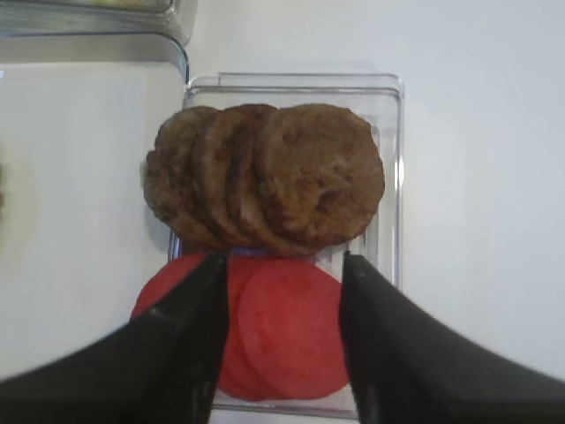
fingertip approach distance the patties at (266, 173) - 122 millimeters
